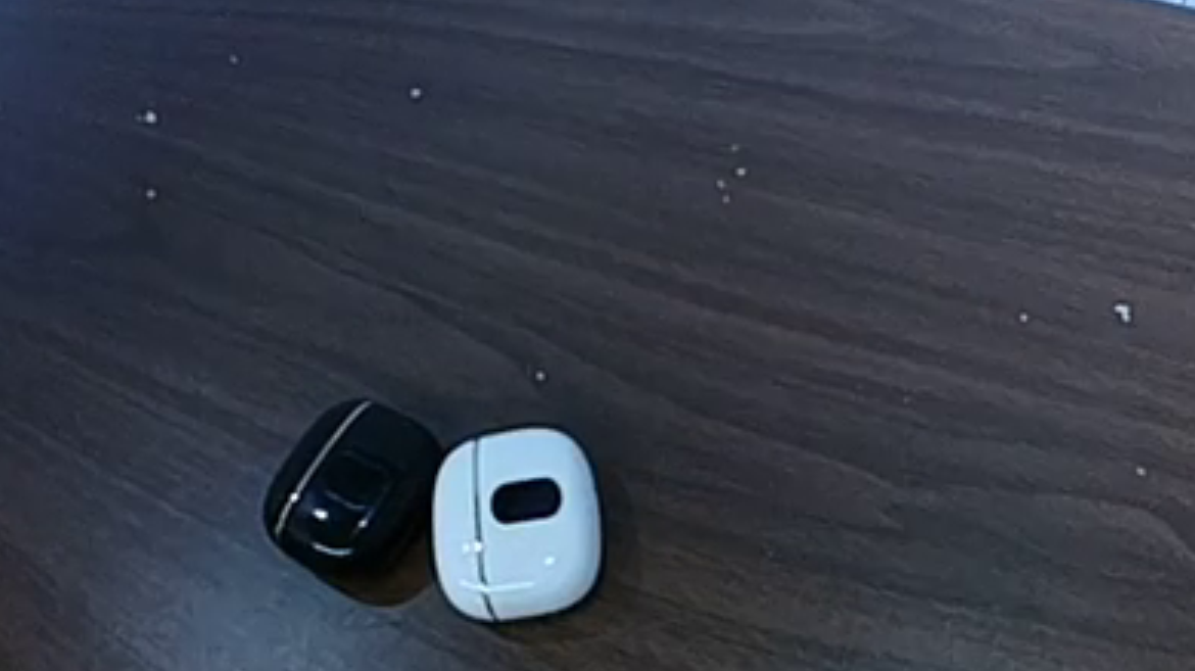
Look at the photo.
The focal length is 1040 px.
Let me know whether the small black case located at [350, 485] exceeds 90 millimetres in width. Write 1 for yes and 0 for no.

0

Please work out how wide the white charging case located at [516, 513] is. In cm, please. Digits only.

4.4

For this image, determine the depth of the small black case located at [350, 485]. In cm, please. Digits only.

28.5

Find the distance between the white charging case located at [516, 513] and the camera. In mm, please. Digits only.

269

